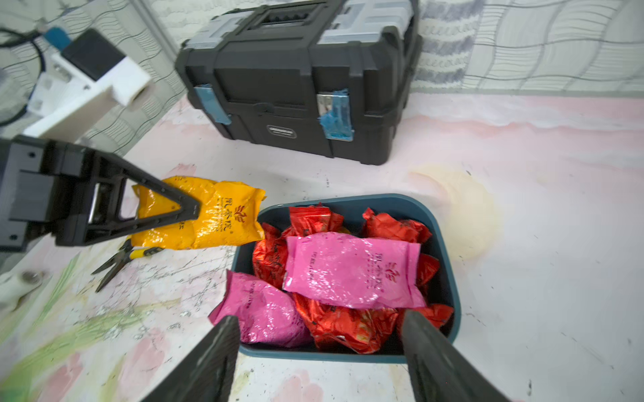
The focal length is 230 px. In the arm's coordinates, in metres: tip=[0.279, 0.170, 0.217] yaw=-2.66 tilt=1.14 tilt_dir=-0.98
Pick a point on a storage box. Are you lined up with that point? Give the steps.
Storage box: at (348, 356)
Spot straight below the gripper: (352, 356)
Error right in the image: about -0.004 m
Error up in the image: about 0.000 m
Image right, in the arm's axes = (cos(yaw), sin(yaw)) = (cos(-2.66), sin(-2.66)) = (-0.886, -0.463)
Image up, in the arm's axes = (-sin(yaw), cos(yaw)) = (0.463, -0.886)
Move = error right * image right + error up * image up = -0.004 * (-0.886, -0.463) + 0.000 * (0.463, -0.886) = (0.004, 0.002) m
New position = tip + move = (0.279, 0.170) + (0.004, 0.002) = (0.283, 0.172) m
Distance to move = sqrt(0.004^2 + 0.002^2) = 0.004 m
Lined up (within 0.02 m)? 0.004 < 0.02, so yes
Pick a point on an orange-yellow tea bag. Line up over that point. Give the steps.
Orange-yellow tea bag: at (223, 212)
Spot straight below the gripper: (352, 356)
Error right in the image: about -0.108 m
Error up in the image: about 0.103 m
Image right, in the arm's axes = (cos(yaw), sin(yaw)) = (cos(-2.66), sin(-2.66)) = (-0.886, -0.463)
Image up, in the arm's axes = (-sin(yaw), cos(yaw)) = (0.463, -0.886)
Move = error right * image right + error up * image up = -0.108 * (-0.886, -0.463) + 0.103 * (0.463, -0.886) = (0.143, -0.041) m
New position = tip + move = (0.279, 0.170) + (0.143, -0.041) = (0.422, 0.129) m
Distance to move = sqrt(0.143^2 + (-0.041)^2) = 0.149 m
Lined up before moving (within 0.02 m)? 0.149 >= 0.02, so no
